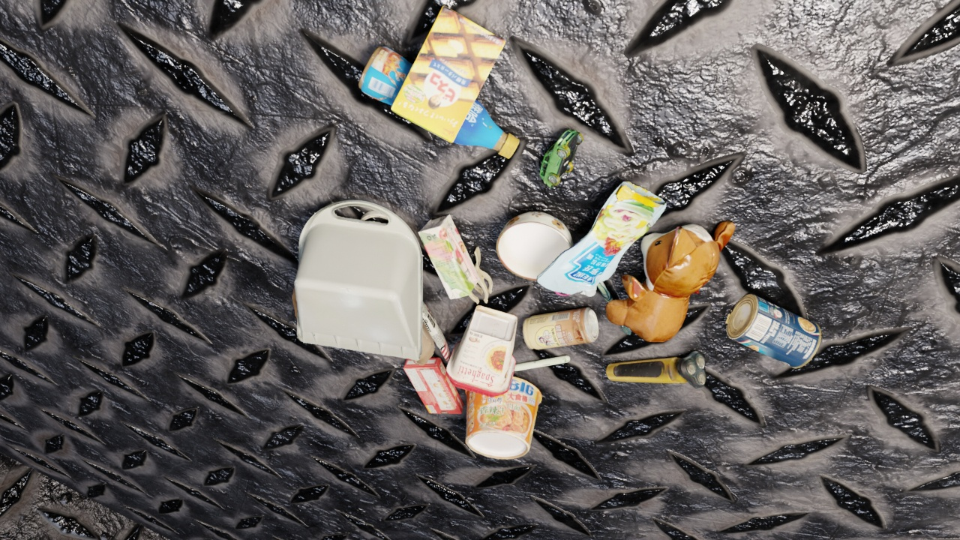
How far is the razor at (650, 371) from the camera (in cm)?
117.4
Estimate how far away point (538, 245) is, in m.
0.991
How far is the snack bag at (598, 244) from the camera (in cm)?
97.1
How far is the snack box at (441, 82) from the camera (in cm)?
84.4
